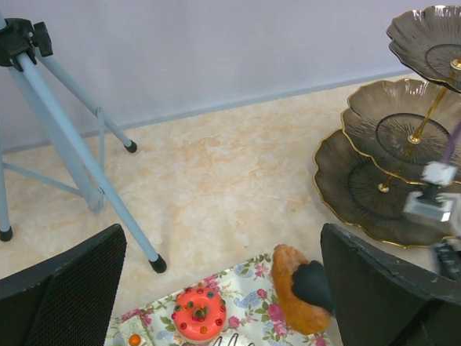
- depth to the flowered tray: 467 mm
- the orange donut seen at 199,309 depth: 421 mm
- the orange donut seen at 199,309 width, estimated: 67 mm
